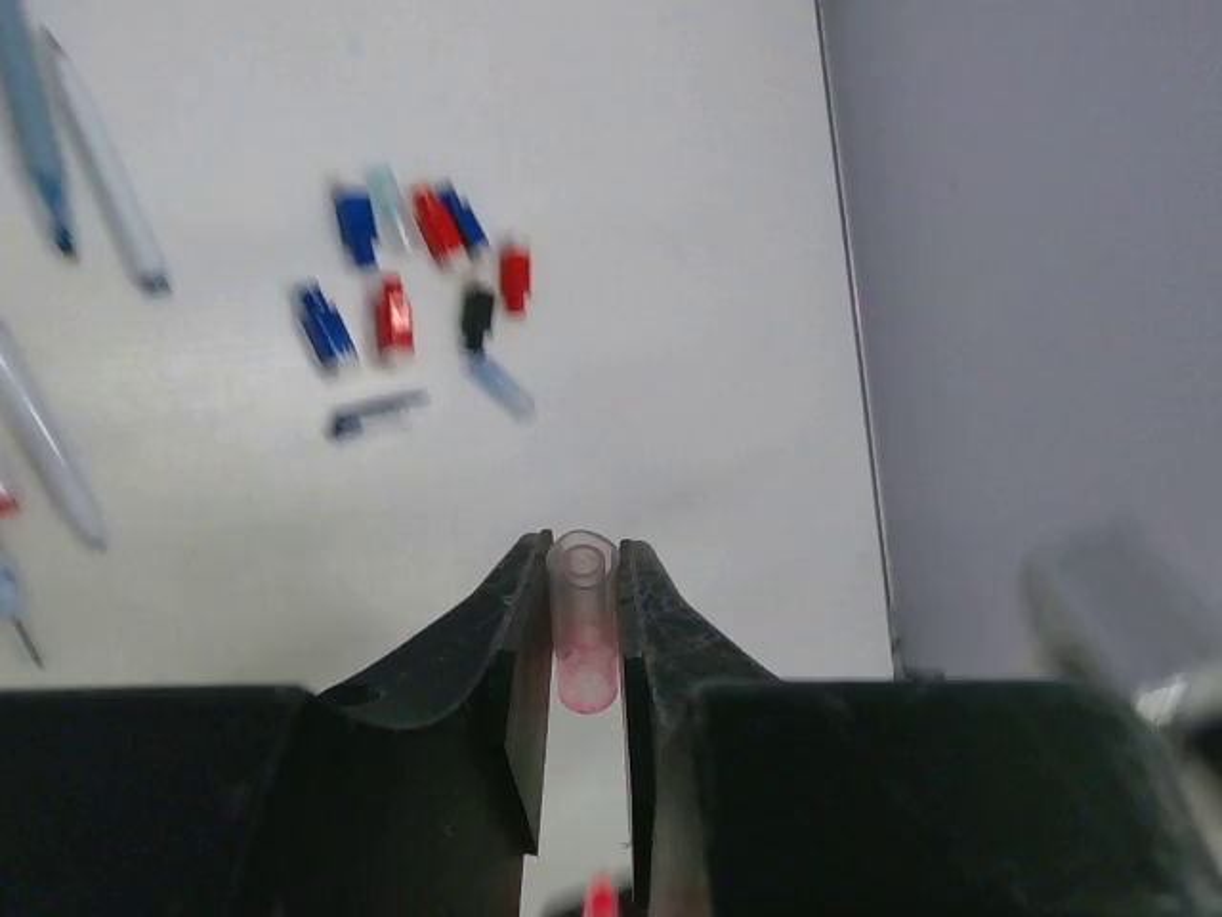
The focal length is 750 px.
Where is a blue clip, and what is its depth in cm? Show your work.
Pixel: (325, 325)
Opposite edges: (303, 285), (340, 360)
Span in pixels = √((340 - 303)² + (360 - 285)²) = 84 px
Real span ≈ 3.4 cm
Distance = focal length × real span / span in pixels = 750 × 3.4 / 84 = 30.4 cm
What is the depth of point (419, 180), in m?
0.346
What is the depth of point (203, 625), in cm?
28.0
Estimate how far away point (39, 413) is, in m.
0.244
